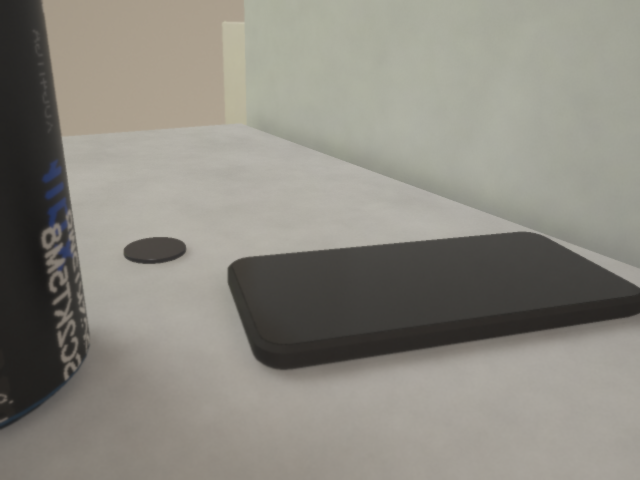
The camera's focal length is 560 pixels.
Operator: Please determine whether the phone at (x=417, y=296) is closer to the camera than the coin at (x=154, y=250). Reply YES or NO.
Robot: YES
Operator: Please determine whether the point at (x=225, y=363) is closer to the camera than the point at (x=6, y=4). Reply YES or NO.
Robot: NO
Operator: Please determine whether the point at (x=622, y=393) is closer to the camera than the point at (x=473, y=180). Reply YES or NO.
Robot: YES
